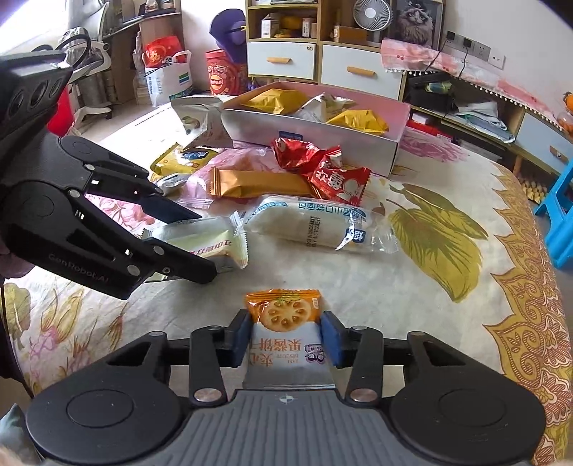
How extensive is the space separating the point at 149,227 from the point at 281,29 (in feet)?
4.386

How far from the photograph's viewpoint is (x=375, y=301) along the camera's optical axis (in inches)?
6.97

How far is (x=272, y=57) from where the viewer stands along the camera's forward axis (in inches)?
40.32

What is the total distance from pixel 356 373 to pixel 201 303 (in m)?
0.134

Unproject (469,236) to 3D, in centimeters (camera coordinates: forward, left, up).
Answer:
(22.3, -18.3, 1.7)

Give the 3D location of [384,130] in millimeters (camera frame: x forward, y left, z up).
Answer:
(286, -118, 151)

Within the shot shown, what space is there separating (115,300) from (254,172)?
0.550 ft

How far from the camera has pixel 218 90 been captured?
132.8 cm

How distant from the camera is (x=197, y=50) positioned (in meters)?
1.378

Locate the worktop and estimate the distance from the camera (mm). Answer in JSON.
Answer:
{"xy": [430, 287], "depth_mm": 184}

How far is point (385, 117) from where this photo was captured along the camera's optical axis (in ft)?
1.279

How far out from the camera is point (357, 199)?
9.18 inches

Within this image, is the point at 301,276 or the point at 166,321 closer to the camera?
the point at 166,321

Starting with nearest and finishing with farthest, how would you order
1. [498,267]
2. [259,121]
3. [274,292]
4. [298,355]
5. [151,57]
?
[298,355], [274,292], [498,267], [259,121], [151,57]

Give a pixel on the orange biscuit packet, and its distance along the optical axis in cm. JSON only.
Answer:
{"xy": [285, 337], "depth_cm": 12.5}

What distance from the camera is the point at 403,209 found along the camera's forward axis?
246 millimetres

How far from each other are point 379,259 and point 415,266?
0.031 m

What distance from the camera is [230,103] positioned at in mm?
345

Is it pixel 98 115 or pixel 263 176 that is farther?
pixel 98 115
